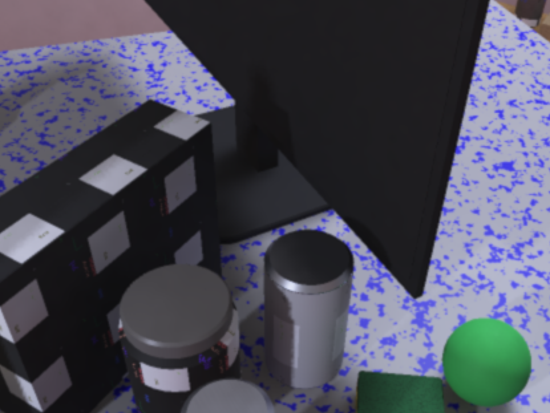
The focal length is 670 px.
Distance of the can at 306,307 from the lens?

Close to 474 millimeters.

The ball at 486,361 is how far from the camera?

That's 488 millimeters.

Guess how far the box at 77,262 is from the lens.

That's 451 millimeters.

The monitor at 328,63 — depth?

I'd estimate 514 millimeters.

